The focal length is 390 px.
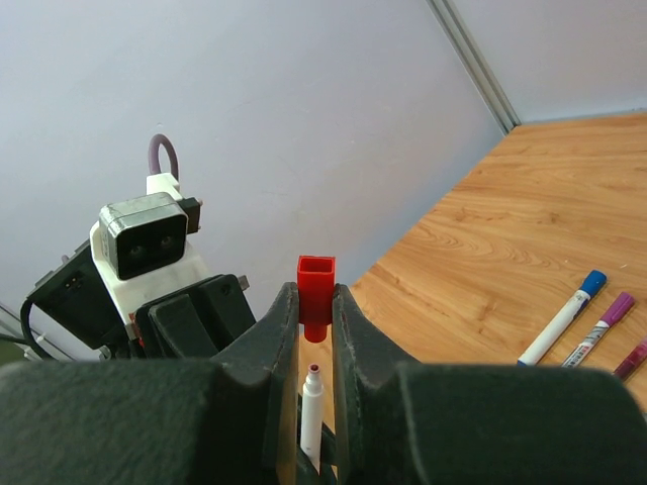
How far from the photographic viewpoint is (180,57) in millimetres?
698

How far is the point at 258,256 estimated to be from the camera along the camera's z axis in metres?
0.812

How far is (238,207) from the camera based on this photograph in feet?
2.562

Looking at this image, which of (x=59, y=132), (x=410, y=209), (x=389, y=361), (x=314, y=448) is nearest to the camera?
(x=389, y=361)

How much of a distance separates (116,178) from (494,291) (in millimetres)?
658

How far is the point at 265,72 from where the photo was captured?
745mm

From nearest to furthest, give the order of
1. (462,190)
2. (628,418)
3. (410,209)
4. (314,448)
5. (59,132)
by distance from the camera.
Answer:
(628,418), (314,448), (59,132), (462,190), (410,209)

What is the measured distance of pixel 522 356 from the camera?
421 mm

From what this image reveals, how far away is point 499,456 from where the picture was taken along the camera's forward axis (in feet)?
0.097

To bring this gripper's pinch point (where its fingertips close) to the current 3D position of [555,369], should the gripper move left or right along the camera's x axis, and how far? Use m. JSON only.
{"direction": "right", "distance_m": 0.027}

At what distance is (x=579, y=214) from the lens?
21.29 inches

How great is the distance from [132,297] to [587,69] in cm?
78.8

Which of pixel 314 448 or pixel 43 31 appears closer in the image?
pixel 314 448

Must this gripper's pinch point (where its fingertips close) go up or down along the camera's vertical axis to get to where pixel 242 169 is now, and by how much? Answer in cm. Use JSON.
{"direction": "up", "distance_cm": 15.8}

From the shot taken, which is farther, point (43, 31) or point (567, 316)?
point (43, 31)

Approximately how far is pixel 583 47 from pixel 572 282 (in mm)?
434

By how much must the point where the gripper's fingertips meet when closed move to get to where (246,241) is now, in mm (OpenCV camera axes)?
(-144, -15, 650)

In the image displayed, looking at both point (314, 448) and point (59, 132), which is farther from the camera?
point (59, 132)

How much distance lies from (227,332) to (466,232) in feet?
1.833

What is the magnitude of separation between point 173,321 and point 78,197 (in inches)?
24.10

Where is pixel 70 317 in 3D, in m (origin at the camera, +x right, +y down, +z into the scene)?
(-0.167, 0.052, 0.259)

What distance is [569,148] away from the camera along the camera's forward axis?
2.209 feet

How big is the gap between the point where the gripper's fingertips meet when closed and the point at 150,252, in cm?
11.7

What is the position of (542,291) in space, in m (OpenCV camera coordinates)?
(0.276, 0.064, 0.486)

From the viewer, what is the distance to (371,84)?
81.0 centimetres

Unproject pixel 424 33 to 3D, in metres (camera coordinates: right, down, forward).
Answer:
(0.217, -0.433, 0.820)

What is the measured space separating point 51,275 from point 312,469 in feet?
0.691
